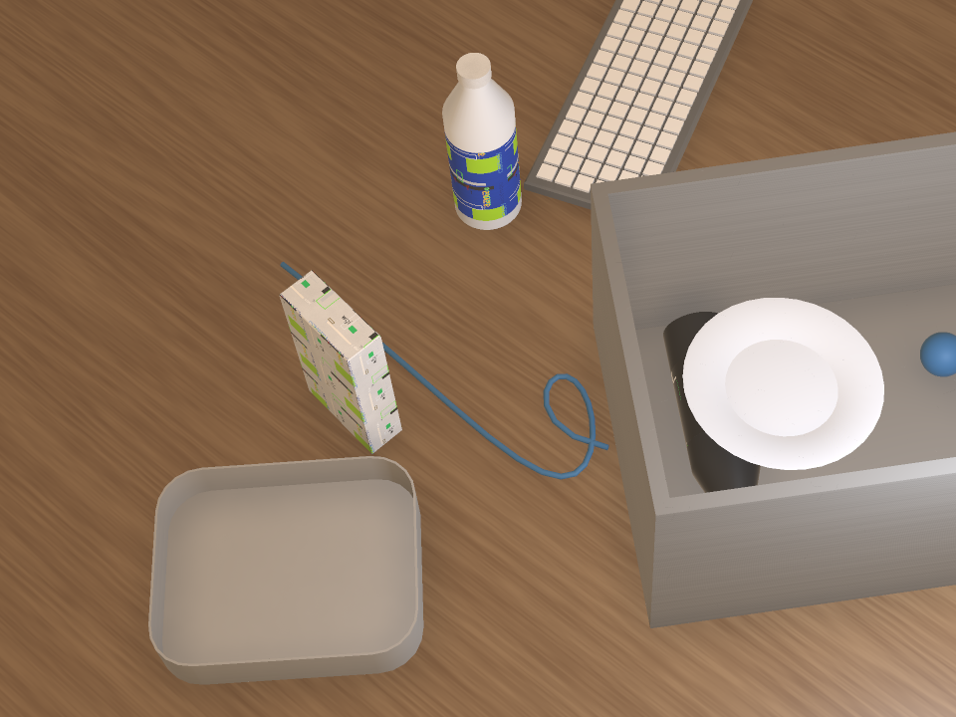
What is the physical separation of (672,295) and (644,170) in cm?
17.1

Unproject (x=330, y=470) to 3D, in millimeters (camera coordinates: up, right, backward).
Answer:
(-98, -129, -1477)

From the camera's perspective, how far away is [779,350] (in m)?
1.464

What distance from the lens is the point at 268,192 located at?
1.667 meters

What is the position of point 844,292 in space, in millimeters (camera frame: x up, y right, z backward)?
(60, 335, -1544)

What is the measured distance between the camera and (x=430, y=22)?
176.5 centimetres

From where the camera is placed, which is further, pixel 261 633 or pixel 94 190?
pixel 94 190

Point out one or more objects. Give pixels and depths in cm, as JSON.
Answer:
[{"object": "plate", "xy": [783, 383], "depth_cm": 144.6}]

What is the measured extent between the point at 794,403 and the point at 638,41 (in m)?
0.464

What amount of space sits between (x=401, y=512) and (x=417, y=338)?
0.589 feet

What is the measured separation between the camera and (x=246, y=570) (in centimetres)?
145.9

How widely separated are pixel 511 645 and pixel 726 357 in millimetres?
308

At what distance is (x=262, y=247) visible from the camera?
64.34 inches

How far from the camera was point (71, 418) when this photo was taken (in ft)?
5.090

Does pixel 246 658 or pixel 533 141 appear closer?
pixel 246 658

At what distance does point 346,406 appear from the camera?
4.837 ft

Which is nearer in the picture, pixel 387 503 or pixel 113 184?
pixel 387 503

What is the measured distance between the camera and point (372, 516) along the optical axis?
1.477 meters
